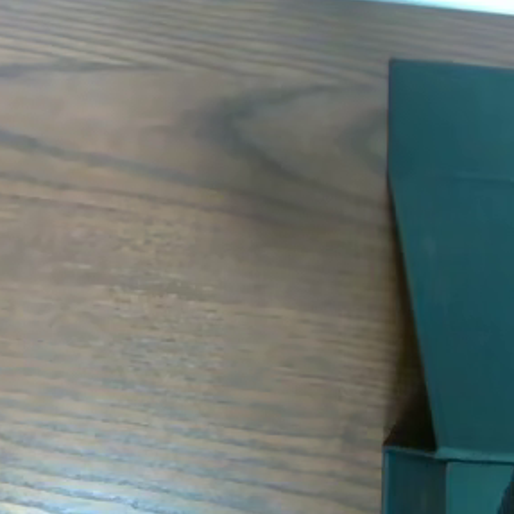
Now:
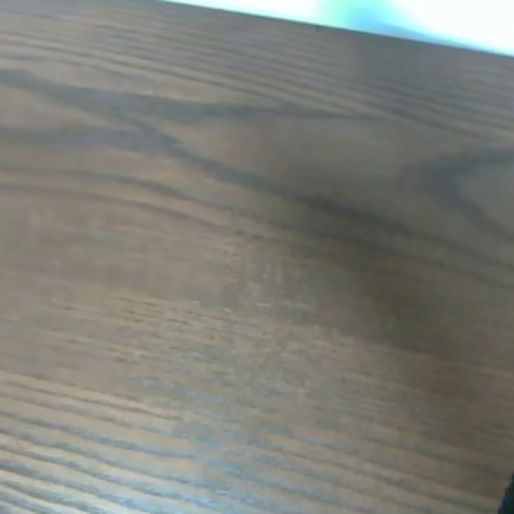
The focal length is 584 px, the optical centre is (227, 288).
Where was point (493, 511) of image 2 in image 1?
[283, 448]
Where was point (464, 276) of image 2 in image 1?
[247, 220]
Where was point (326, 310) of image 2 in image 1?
[109, 268]
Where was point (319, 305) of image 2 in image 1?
[101, 263]
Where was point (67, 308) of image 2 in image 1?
out of view
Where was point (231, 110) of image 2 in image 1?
[2, 69]
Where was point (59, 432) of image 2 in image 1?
out of view
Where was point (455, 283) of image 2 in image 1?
[238, 228]
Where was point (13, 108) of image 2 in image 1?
out of view
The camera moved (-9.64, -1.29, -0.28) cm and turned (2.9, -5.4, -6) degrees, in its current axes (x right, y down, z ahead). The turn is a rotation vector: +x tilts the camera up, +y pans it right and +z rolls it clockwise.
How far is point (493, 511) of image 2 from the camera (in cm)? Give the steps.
Same point in image 1: (283, 448)
Lens distortion: small
Without the rotation = (283, 448) rotated by (-2.9, 5.4, 6) degrees = (321, 491)
Disparity in x = 321 - 493 = -172 px
Pixels from centre = 321 - 227 = 94 px
Depth = (focal length · move right - pixels from centre · move ahead) / disparity = (584 · (-9.64) - 94 · (-0.28)) / (-172) = (-5629.76 - (-26.32)) / (-172) = -5603.44 / (-172) = 32.6 cm
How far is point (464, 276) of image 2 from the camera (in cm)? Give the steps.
Same point in image 1: (247, 220)
Lens distortion: small
Without the rotation = (247, 220) rotated by (-2.9, 5.4, 6) degrees = (308, 255)
Disparity in x = 308 - 464 = -156 px
Pixels from centre = 308 - 227 = 81 px
Depth = (focal length · move right - pixels from centre · move ahead) / disparity = (584 · (-9.64) - 81 · (-0.28)) / (-156) = (-5629.76 - (-22.68)) / (-156) = -5607.08 / (-156) = 35.9 cm
